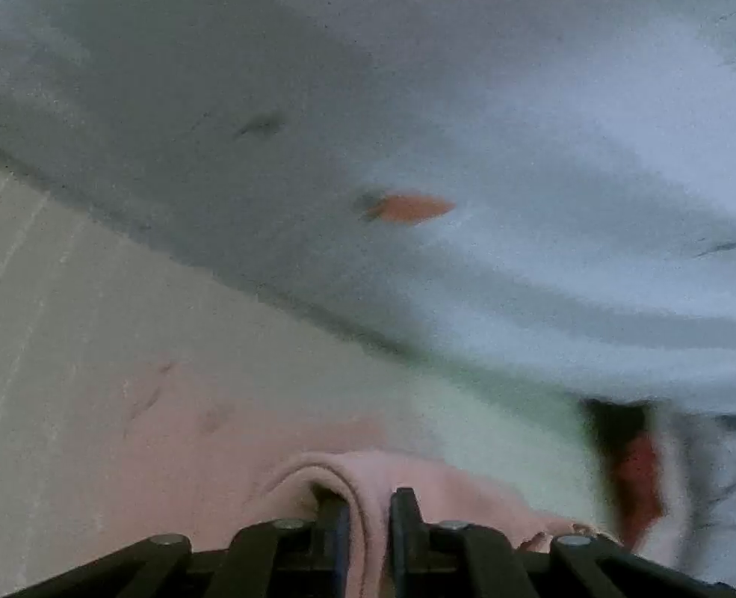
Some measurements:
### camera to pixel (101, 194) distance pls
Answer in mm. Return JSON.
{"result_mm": 414}

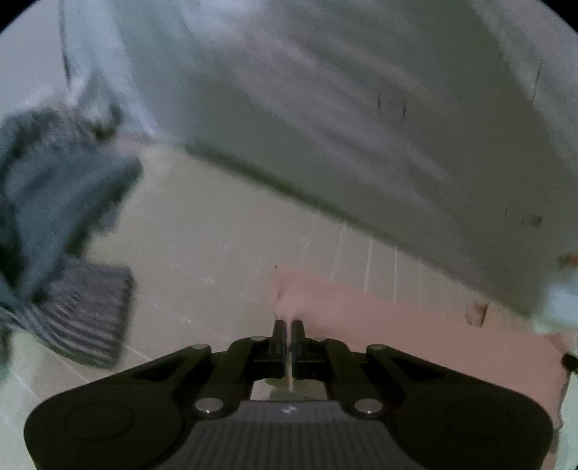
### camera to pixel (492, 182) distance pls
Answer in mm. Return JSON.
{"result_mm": 205}

